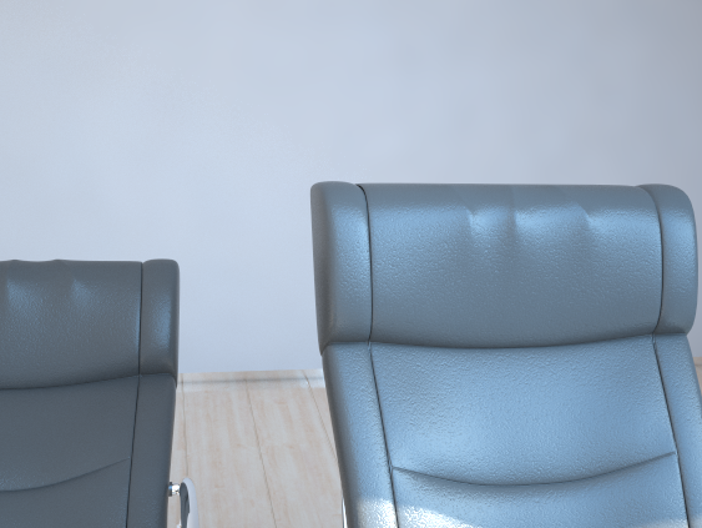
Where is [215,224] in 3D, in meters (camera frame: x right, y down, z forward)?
(-0.53, -0.16, 4.37)

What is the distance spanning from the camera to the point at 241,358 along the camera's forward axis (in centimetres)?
453

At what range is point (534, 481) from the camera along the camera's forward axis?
198 centimetres

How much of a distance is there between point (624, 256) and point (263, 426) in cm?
229

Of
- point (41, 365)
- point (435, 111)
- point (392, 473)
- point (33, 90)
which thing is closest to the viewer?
point (392, 473)

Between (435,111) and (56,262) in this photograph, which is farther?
(435,111)

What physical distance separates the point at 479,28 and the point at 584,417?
2.61 metres

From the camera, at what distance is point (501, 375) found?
6.72 feet

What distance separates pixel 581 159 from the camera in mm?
4547

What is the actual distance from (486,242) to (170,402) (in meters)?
0.86

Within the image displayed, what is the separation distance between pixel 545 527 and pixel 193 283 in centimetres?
268

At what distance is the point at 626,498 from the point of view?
196cm

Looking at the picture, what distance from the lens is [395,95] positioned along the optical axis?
4.35 metres

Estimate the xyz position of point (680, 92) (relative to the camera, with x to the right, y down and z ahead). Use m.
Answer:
(1.38, -0.72, 4.55)

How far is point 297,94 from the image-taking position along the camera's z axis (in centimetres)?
429

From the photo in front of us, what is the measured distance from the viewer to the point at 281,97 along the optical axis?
4280 mm

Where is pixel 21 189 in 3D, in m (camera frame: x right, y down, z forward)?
(-1.22, -0.28, 4.21)

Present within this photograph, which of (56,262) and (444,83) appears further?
(444,83)

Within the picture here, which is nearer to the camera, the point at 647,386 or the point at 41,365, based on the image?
the point at 647,386

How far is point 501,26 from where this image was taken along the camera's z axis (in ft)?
14.3

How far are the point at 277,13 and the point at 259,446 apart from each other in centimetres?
161

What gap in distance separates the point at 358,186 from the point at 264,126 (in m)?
2.29

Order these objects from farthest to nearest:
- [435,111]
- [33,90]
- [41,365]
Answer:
1. [435,111]
2. [33,90]
3. [41,365]
